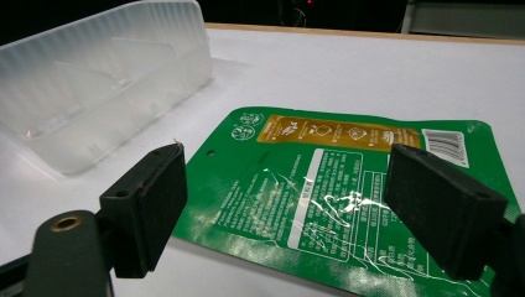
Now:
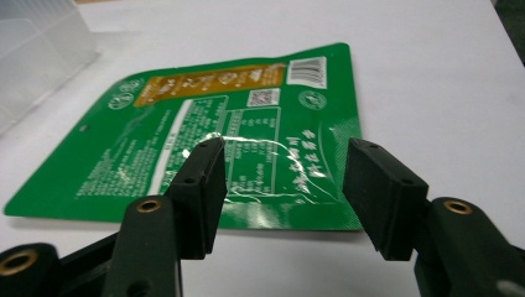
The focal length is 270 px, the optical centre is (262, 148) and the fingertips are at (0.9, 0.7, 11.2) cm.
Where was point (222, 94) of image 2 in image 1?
[355, 151]
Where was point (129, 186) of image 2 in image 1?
[266, 227]
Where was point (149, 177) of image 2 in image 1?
[287, 223]
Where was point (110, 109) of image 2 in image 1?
[234, 139]
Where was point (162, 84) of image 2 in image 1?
[284, 125]
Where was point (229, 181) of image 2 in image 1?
[376, 248]
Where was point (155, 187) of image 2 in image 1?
[296, 235]
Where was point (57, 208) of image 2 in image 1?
[194, 232]
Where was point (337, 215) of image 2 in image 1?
out of view
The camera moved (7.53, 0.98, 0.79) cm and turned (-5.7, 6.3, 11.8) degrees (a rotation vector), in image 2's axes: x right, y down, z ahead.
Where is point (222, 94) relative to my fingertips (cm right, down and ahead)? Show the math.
Same point in image 1: (355, 151)
Lens distortion: small
Corrected for the turn = (355, 151) rotated by (5.7, -6.3, -11.8) degrees = (320, 109)
Shift in x = 320 − 222 = 98 px
Pixels from centre = 320 − 262 = 58 px
Depth = (focal length × move right − pixels from centre × move ahead) / shift = (270 × 7.53 − 58 × 0.79) / 98 = (2033.1 − 45.82) / 98 = 1987.28 / 98 = 20.3 cm
Right of the camera = (x − centre x) × depth / focal length = (222 − 262) × 20.3 / 270 = -3.0 cm
Down from the camera = (y − centre y) × depth / focal length = (94 − 148) × 20.3 / 270 = -4.1 cm
From the fingertips = (right, down, depth) − fingertips = (-3.0, -4.1, 20.3) − (0.9, 0.7, 11.2) = (-3.9, -4.8, 9.1) cm
Between the fingers? no
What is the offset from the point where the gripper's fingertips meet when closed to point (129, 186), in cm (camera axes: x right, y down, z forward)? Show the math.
Same point in image 1: (266, 227)
Lens distortion: small
Corrected for the turn = (266, 227) rotated by (5.7, -6.3, -11.8) degrees = (250, 199)
Shift in x = 250 − 129 = 121 px
Pixels from centre = 250 − 262 = -12 px
Depth = (focal length × move right − pixels from centre × move ahead) / shift = (270 × 7.53 − (-12) × 0.79) / 121 = (2033.1 − (-9.48)) / 121 = 2042.58 / 121 = 16.9 cm
Right of the camera = (x − centre x) × depth / focal length = (129 − 262) × 16.9 / 270 = -8.3 cm
Down from the camera = (y − centre y) × depth / focal length = (186 − 148) × 16.9 / 270 = 2.4 cm
From the fingertips = (right, down, depth) − fingertips = (-8.3, 2.4, 16.9) − (0.9, 0.7, 11.2) = (-9.2, 1.7, 5.7) cm
Between the fingers? no
